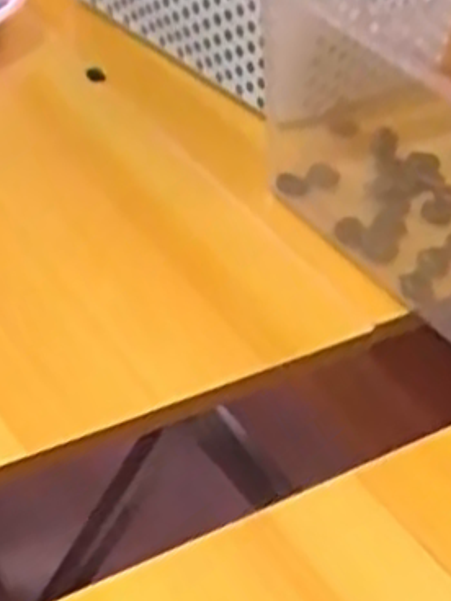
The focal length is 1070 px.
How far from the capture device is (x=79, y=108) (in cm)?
79.1

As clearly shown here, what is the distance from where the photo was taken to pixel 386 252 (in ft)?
2.075

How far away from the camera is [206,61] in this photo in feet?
2.515

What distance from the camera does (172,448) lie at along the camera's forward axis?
2.665ft

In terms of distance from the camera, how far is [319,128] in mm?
726

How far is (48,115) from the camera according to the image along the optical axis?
31.01 inches

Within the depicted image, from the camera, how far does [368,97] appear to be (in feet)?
2.467

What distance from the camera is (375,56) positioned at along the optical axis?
2.402ft

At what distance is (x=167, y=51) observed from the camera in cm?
80.2

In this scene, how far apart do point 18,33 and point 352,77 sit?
25.4 centimetres

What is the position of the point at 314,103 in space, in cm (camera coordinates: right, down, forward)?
(6.1, -13.5, 73.6)

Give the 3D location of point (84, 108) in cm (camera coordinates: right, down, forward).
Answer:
(-10.4, -14.1, 79.1)

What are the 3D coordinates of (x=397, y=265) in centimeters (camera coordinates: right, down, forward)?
(9.9, -2.0, 61.6)
